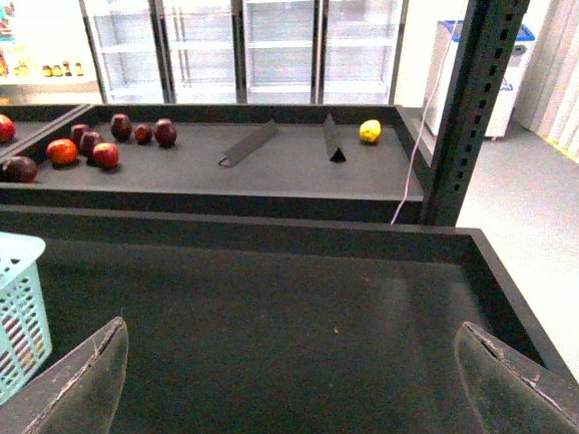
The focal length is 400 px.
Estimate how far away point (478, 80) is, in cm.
61.6
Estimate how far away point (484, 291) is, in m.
0.666
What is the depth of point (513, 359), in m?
0.082
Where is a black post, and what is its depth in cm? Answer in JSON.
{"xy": [493, 20], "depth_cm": 57.1}
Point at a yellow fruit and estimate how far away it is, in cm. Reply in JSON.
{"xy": [371, 129], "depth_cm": 129.4}
